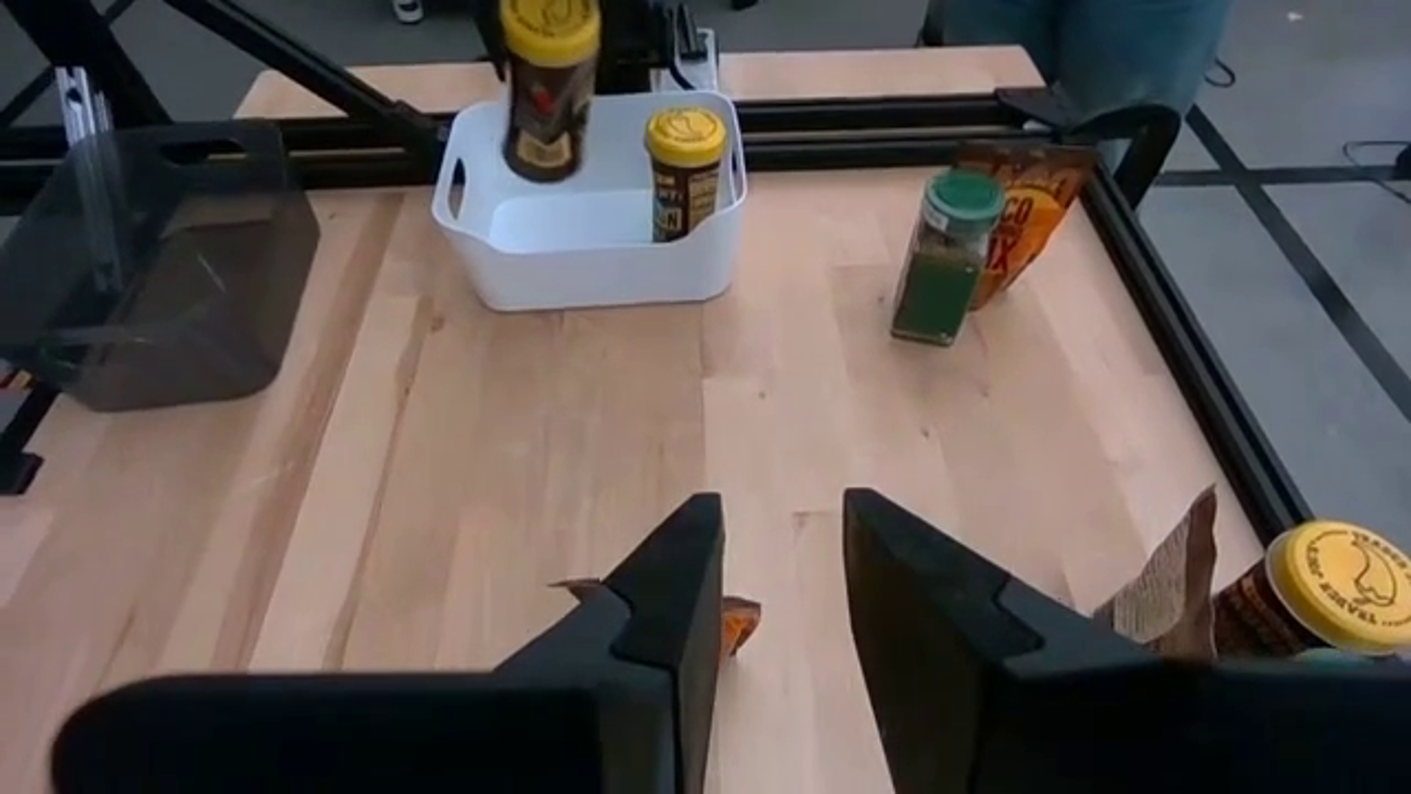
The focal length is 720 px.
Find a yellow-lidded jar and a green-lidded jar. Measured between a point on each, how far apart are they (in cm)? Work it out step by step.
Yellow-lidded jar: pixel (688, 135), depth ~ 42.9 cm
Green-lidded jar: pixel (962, 201), depth ~ 39.7 cm
Difference across the image ~ 16.1 cm
Depth difference = 42.9 - 39.7 = 3.2 cm
Straight-line distance = sqrt(difference across the image**2 + depth difference**2) = sqrt(16.1**2 + 3.2**2) = 16.4 cm
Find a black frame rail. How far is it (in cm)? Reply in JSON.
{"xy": [375, 146], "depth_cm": 58.9}
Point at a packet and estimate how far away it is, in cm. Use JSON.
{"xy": [1041, 173], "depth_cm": 41.3}
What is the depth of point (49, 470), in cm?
42.5
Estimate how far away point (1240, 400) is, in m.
0.422
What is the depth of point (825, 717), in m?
0.338
